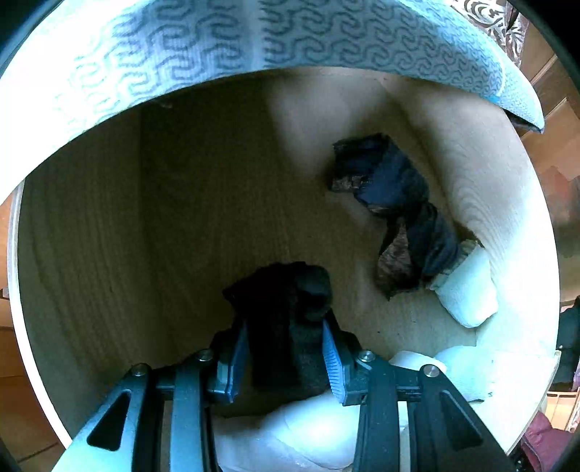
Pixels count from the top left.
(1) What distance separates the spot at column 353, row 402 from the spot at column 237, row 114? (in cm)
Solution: 19.5 centimetres
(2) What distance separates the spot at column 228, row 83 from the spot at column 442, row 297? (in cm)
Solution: 26.3 centimetres
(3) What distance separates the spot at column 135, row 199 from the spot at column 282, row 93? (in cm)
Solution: 15.0 centimetres
